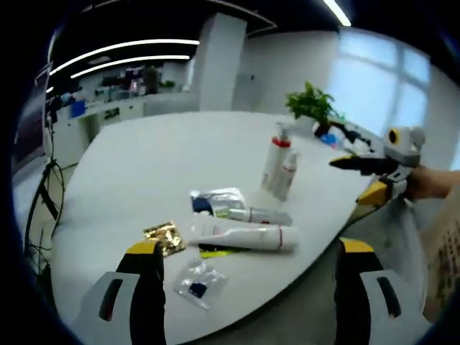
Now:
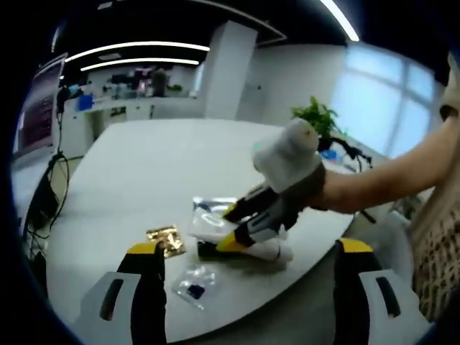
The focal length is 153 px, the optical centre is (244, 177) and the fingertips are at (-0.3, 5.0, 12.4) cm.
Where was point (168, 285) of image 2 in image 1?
[169, 285]
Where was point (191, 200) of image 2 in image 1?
[188, 195]
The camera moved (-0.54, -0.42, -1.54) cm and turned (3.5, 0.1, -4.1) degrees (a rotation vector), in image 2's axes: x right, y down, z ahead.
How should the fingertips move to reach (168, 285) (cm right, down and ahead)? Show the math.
In image 1: (169, 285)
Lens distortion: too large to triangulate
Estimated depth ≈ 16.2 cm
Right of the camera ≈ -11.3 cm
Down from the camera ≈ 16.1 cm
From the fingertips = (right, down, depth) - fingertips = (-11.3, 16.1, 16.2) - (-0.3, 5.0, 12.4) = (-11.0, 11.1, 3.8) cm
Is that point where the fingertips would close? no
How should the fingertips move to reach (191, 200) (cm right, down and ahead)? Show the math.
In image 1: (188, 195)
Lens distortion: small
With the camera's turn undone = (188, 195) rotated by (-3.5, -0.1, 4.1) degrees = (186, 200)
Parallax in x = 186 - 191 = -5 px, too small to triangulate
Estimated depth ≈ 33.7 cm
Right of the camera ≈ -12.4 cm
Down from the camera ≈ 5.5 cm
From the fingertips = (right, down, depth) - fingertips = (-12.4, 5.5, 33.7) - (-0.3, 5.0, 12.4) = (-12.1, 0.5, 21.3) cm
Is that point where the fingertips would close? no
